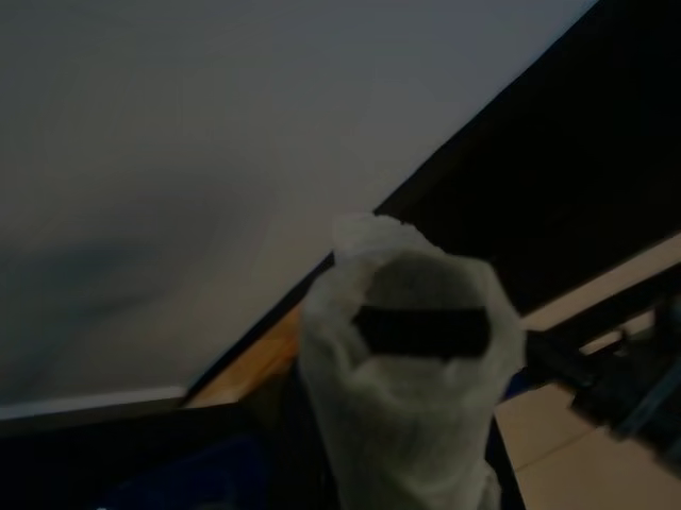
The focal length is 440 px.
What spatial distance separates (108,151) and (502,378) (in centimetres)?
25.5

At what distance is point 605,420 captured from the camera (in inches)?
13.34

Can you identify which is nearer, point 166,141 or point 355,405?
point 355,405

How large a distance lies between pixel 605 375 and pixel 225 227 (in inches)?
13.03

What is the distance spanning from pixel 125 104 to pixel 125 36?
0.040 meters

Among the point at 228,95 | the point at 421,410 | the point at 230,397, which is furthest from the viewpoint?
the point at 230,397

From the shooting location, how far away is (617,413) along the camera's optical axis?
33.2cm

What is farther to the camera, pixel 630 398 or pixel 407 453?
pixel 630 398

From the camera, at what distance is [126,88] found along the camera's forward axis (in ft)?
0.728

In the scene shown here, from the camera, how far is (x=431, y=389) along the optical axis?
0.079 meters

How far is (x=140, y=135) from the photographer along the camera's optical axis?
251 mm

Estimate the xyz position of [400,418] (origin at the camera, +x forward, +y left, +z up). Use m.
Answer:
(0.078, -0.010, -0.030)

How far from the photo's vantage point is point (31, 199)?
0.870 feet

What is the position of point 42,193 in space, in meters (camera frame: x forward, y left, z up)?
(0.264, 0.187, 0.036)

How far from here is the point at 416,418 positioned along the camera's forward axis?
0.255ft

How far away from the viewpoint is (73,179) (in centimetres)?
26.2

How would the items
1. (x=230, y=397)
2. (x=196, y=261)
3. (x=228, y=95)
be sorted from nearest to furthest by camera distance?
(x=228, y=95) < (x=196, y=261) < (x=230, y=397)

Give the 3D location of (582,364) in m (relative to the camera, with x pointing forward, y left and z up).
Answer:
(0.352, -0.195, -0.093)

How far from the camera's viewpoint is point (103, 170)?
0.867ft

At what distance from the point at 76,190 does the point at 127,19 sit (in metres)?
0.125

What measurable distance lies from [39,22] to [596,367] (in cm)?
41.9

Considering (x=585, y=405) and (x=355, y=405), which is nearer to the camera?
(x=355, y=405)
